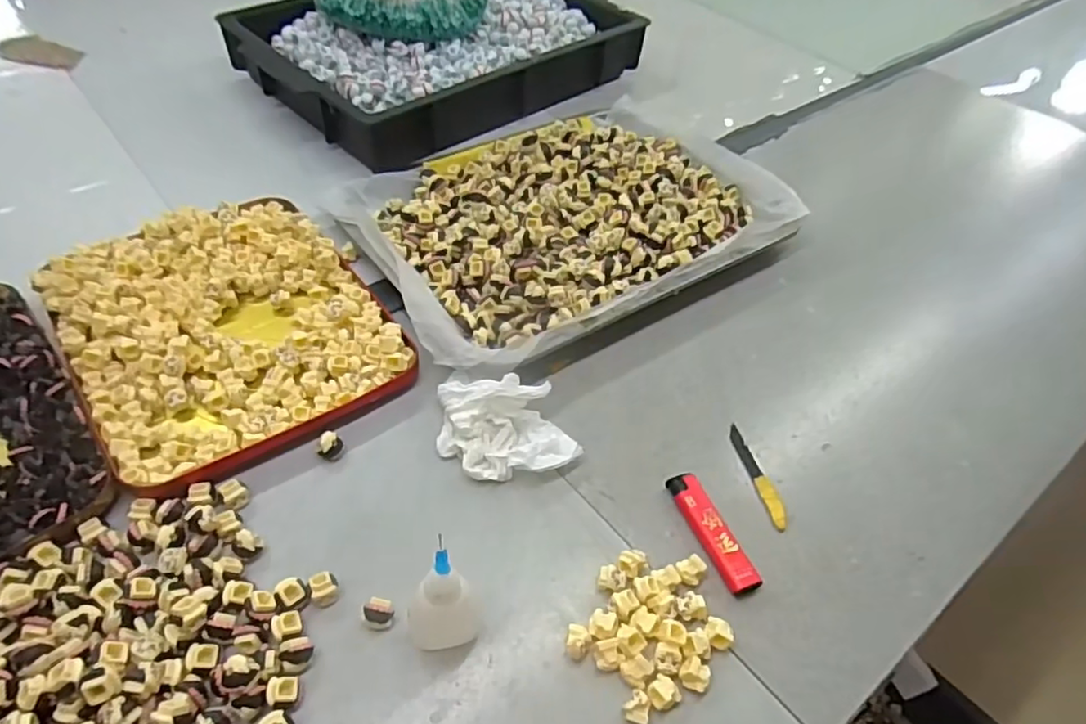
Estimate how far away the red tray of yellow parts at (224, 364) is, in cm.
44.9
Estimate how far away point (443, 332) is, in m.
0.531
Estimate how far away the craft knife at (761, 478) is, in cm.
41.3
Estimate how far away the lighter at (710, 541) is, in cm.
38.0
